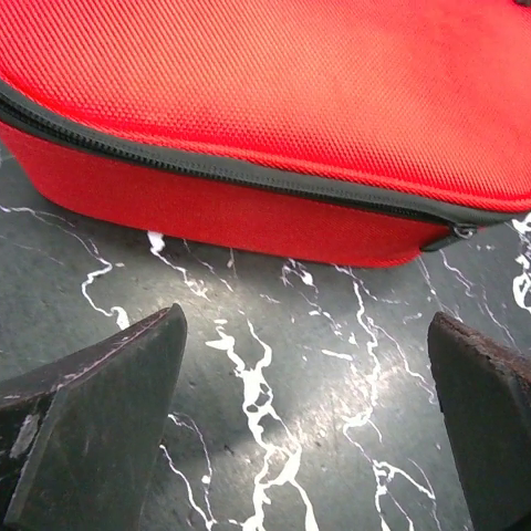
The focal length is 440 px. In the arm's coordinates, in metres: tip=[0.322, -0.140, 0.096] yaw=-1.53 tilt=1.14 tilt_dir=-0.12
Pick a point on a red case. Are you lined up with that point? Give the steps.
Red case: at (355, 132)
Spot straight below the gripper: (254, 341)
Gap right in the image ≈ 0.011 m
Gap up in the image ≈ 0.064 m
Image right, in the arm's axes = (cos(yaw), sin(yaw)) = (cos(-1.53), sin(-1.53)) = (0.041, -0.999)
Image up, in the arm's axes = (-sin(yaw), cos(yaw)) = (0.999, 0.041)
Move = gap right × image right + gap up × image up = 0.011 × (0.041, -0.999) + 0.064 × (0.999, 0.041) = (0.064, -0.008) m
Goal = tip + move = (0.322, -0.140) + (0.064, -0.008) = (0.386, -0.148) m
Distance to move = √(0.064² + (-0.008)²) = 0.064 m
Lined up (within 0.02 m)? 0.064 ≥ 0.02, so no
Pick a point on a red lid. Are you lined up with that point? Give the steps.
Red lid: at (429, 99)
Spot straight below the gripper: (254, 341)
Gap right in the image ≈ 0.041 m
Gap up in the image ≈ 0.083 m
Image right, in the arm's axes = (cos(yaw), sin(yaw)) = (cos(-1.53), sin(-1.53)) = (0.041, -0.999)
Image up, in the arm's axes = (-sin(yaw), cos(yaw)) = (0.999, 0.041)
Move = gap right × image right + gap up × image up = 0.041 × (0.041, -0.999) + 0.083 × (0.999, 0.041) = (0.085, -0.038) m
Goal = tip + move = (0.322, -0.140) + (0.085, -0.038) = (0.407, -0.178) m
Distance to move = √(0.085² + (-0.038)²) = 0.093 m
Lined up (within 0.02 m)? 0.093 ≥ 0.02, so no
